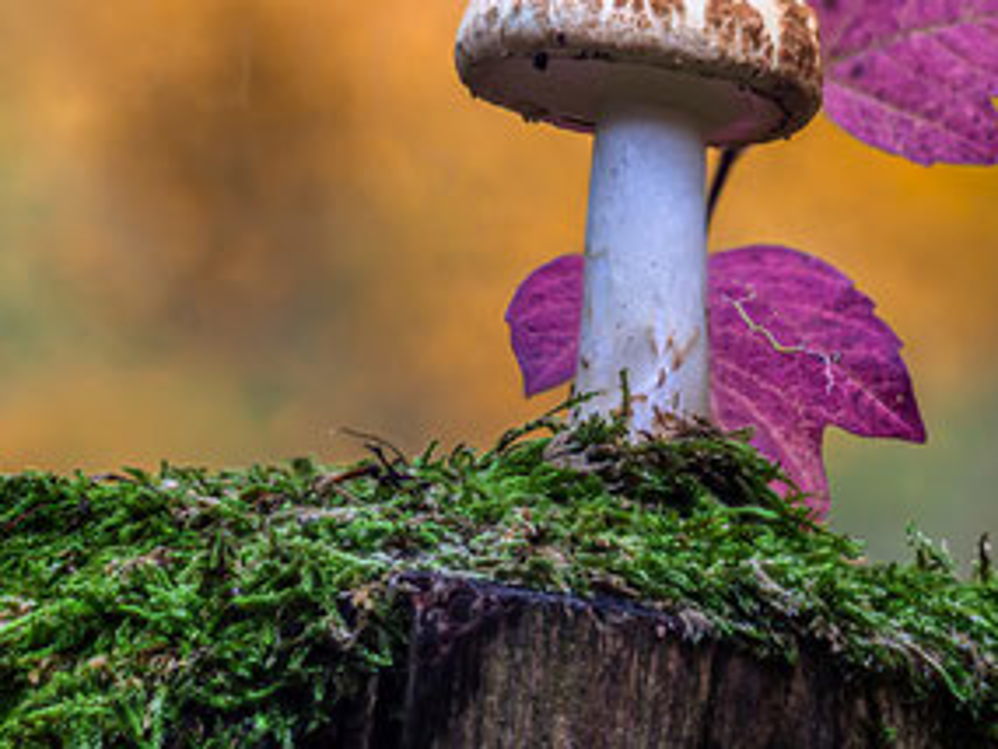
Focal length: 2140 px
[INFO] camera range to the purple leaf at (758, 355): 35.2 centimeters.
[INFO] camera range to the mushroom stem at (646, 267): 33.6 centimeters.
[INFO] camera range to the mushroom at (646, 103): 34.2 centimeters.
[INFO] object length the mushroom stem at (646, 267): 5.2 centimeters.
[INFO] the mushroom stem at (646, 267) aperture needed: 1.9 centimeters.
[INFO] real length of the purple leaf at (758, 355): 6.7 centimeters.
